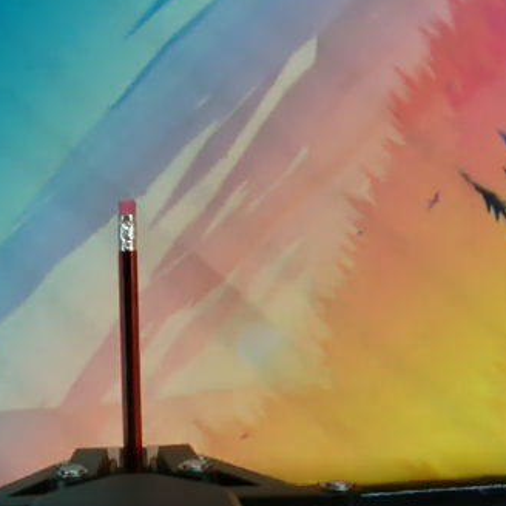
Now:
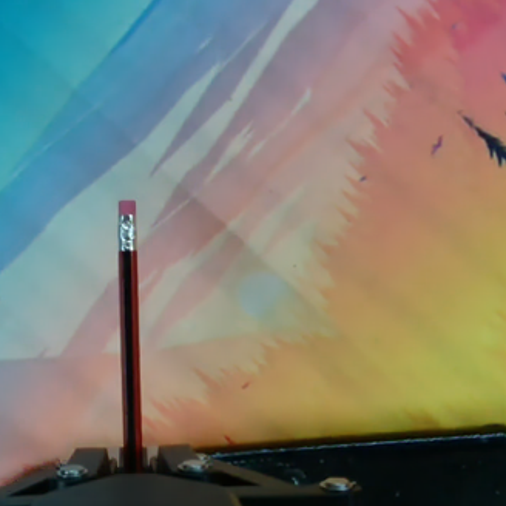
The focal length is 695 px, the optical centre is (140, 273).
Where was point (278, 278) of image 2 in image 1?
[276, 330]
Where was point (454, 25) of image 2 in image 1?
[450, 81]
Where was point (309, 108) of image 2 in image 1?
[306, 163]
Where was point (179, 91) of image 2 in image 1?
[177, 146]
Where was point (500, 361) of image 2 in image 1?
[498, 413]
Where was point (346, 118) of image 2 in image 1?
[343, 172]
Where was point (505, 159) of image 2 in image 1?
[502, 214]
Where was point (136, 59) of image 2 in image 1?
[134, 115]
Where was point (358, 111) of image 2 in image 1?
[355, 166]
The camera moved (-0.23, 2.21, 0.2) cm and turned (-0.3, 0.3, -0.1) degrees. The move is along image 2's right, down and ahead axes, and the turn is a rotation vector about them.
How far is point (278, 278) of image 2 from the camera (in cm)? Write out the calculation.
Same point in image 1: (276, 330)
Lens distortion: small
With the camera's turn undone = (276, 330) rotated by (0.3, -0.3, 0.1) degrees = (272, 327)
Shift in y = 327 - 278 = 49 px
Pixels from centre = 327 - 273 = 54 px
Depth = (focal length × move down - pixels from centre × move ahead) / shift = (695 × 2.21 - 54 × 0.2) / 49 = (1535.95 - 10.8) / 49 = 1525.15 / 49 = 31.1 cm
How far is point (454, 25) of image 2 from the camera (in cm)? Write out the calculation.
Same point in image 1: (450, 81)
Lens distortion: small
With the camera's turn undone = (450, 81) rotated by (0.3, -0.3, 0.1) degrees = (446, 78)
Shift in y = 78 - 25 = 53 px
Pixels from centre = 78 - 273 = -195 px
Depth = (focal length × move down - pixels from centre × move ahead) / shift = (695 × 2.21 - (-195) × 0.2) / 53 = (1535.95 - (-39)) / 53 = 1574.95 / 53 = 29.7 cm
